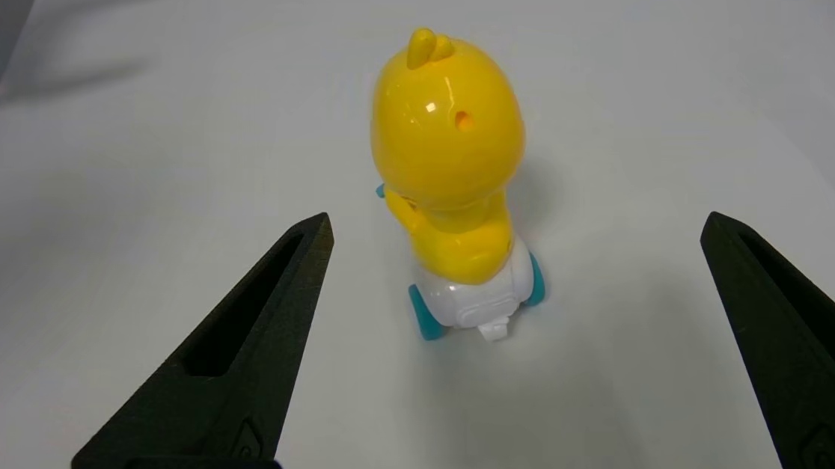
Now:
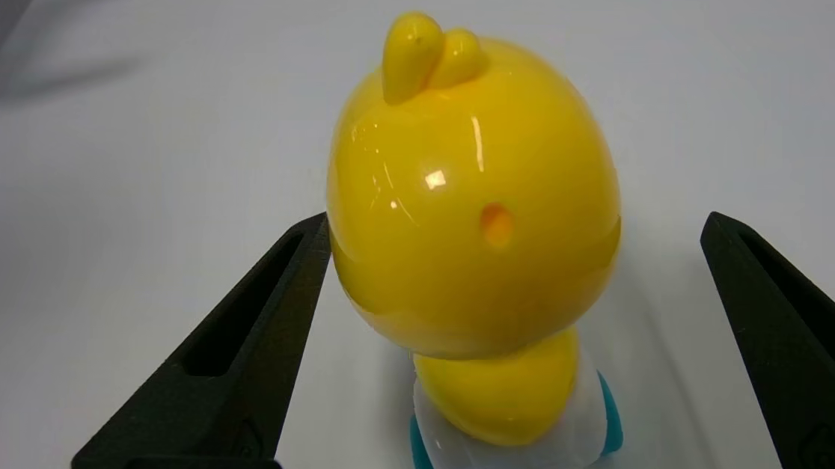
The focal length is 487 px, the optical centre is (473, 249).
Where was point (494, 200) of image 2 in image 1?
[460, 107]
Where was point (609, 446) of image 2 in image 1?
[536, 295]
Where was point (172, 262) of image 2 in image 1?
[208, 213]
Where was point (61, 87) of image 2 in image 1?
[79, 86]
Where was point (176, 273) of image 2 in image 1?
[213, 220]
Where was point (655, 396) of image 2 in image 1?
[570, 272]
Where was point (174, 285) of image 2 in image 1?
[213, 228]
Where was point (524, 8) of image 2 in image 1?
[467, 13]
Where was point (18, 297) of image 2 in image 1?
[86, 245]
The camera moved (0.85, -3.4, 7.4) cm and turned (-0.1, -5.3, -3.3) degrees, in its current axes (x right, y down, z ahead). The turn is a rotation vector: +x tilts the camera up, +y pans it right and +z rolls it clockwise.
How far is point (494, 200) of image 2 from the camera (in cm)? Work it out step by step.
Same point in image 1: (460, 107)
Lens distortion: small
Without the rotation = (460, 107) rotated by (0.1, 5.3, 3.3) degrees = (513, 106)
Disparity in y = 106 - 200 = -94 px
Pixels from centre = 106 - 249 = -143 px
Depth = (focal length * move down - pixels from centre * move ahead) / disparity = (487 * (-3.4) - (-143) * 7.4) / (-94) = (-1655.8 - (-1058.2)) / (-94) = -597.6 / (-94) = 6.4 cm
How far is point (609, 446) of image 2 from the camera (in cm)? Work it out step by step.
Same point in image 1: (536, 295)
Lens distortion: small
Without the rotation = (536, 295) rotated by (0.1, 5.3, 3.3) degrees = (580, 300)
Disparity in y = 300 - 446 = -146 px
Pixels from centre = 300 - 249 = 51 px
Depth = (focal length * move down - pixels from centre * move ahead) / disparity = (487 * (-3.4) - 51 * 7.4) / (-146) = (-1655.8 - 377.4) / (-146) = -2033.2 / (-146) = 13.9 cm
